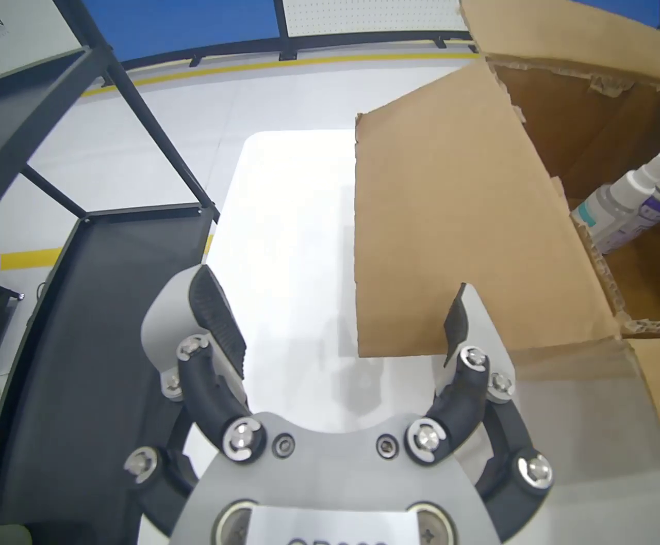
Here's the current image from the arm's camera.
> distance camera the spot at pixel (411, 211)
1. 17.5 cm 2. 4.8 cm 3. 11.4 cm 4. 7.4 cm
1
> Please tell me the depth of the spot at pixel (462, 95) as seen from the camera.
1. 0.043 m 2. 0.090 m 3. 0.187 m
3
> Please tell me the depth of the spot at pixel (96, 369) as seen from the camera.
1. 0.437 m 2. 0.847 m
1
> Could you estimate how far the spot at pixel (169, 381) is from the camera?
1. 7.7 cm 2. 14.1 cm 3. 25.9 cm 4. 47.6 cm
1
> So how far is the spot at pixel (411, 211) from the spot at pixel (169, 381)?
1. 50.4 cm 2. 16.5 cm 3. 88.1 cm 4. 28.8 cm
2
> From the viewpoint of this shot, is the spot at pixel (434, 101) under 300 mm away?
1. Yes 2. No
1
